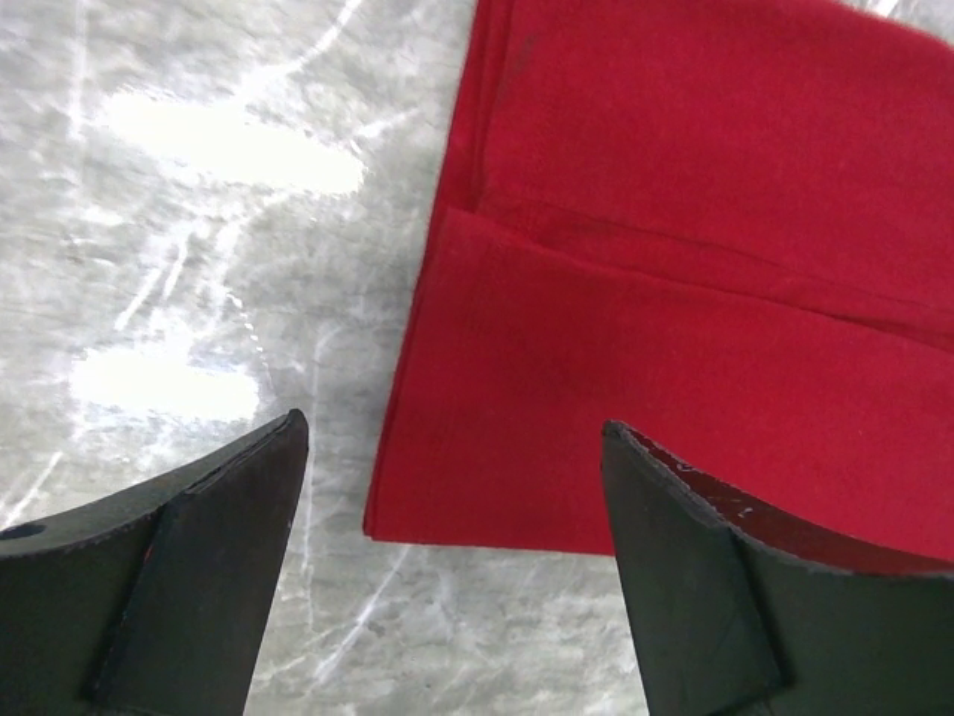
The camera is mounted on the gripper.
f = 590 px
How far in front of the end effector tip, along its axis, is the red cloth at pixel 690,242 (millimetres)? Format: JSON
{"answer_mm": 107}
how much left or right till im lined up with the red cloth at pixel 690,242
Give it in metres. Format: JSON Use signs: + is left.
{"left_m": -0.092}
